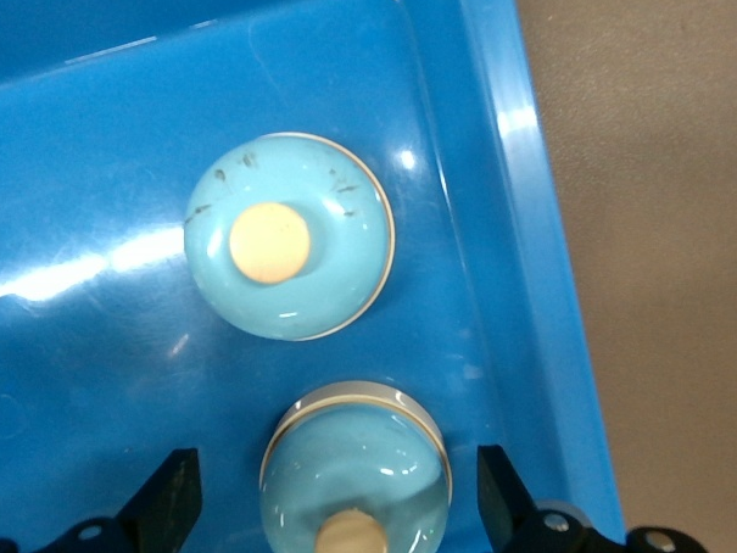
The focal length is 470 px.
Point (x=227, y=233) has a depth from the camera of 120 millimeters.
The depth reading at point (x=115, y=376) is 164 millimeters.
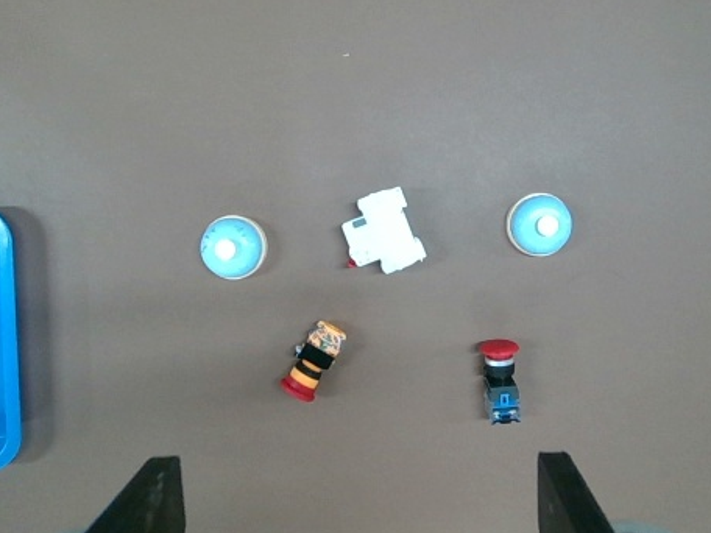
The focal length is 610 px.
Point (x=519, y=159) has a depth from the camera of 600 millimeters.
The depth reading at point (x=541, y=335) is 616 millimeters.
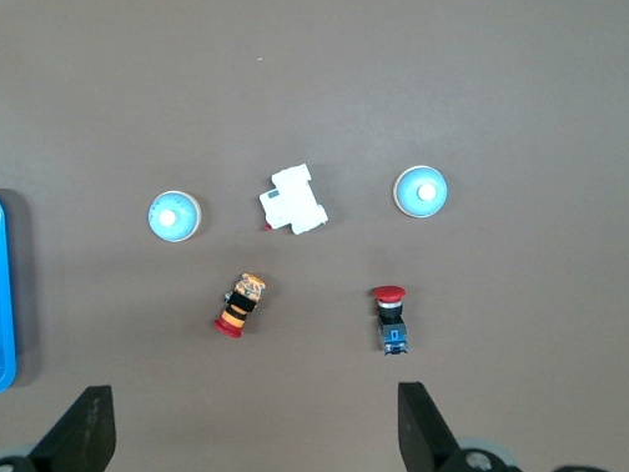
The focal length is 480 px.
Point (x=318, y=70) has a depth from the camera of 593 millimeters.
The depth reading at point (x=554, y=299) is 629 millimeters.
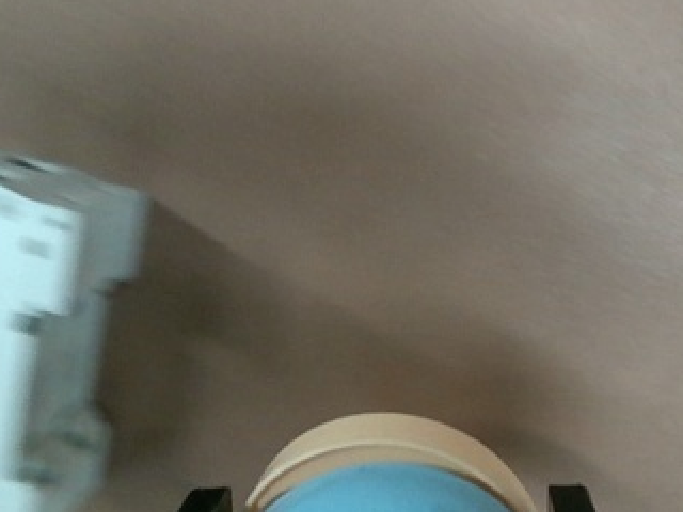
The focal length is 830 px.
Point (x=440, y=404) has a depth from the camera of 189 millimeters.
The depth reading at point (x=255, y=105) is 183 millimeters.
